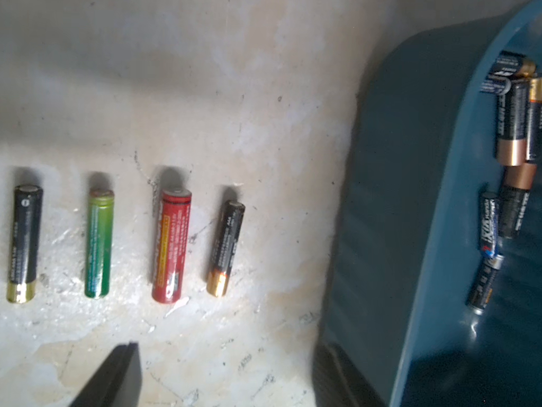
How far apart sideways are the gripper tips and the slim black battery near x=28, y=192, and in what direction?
It's 7.7 cm left.
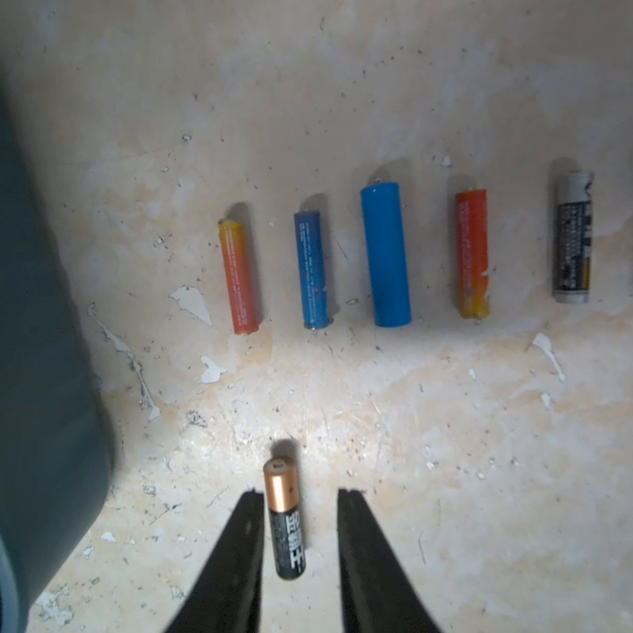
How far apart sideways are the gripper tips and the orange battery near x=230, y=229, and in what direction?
It's 2.2 cm left.
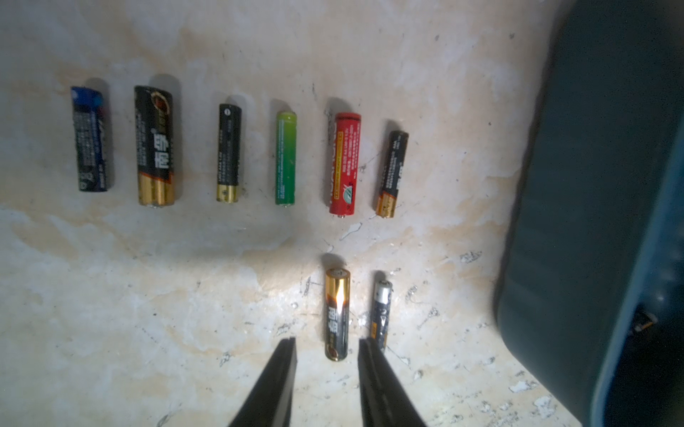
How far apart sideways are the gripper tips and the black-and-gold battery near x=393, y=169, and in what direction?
It's 3.1 cm right.
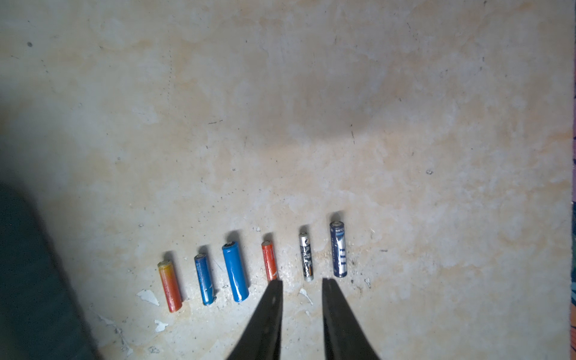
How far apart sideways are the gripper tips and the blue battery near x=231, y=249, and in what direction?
It's 5.5 cm left.
